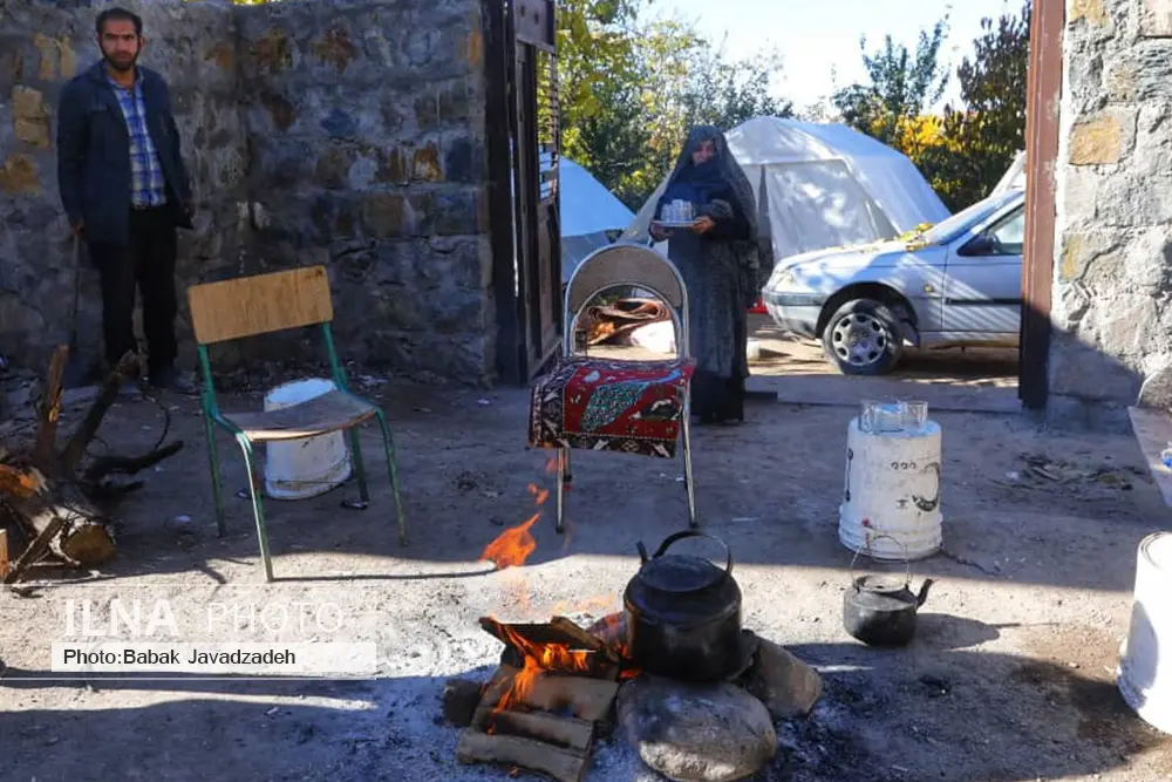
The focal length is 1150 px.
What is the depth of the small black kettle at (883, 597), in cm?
364.3
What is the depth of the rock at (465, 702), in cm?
319.5
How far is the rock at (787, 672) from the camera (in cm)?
326.0
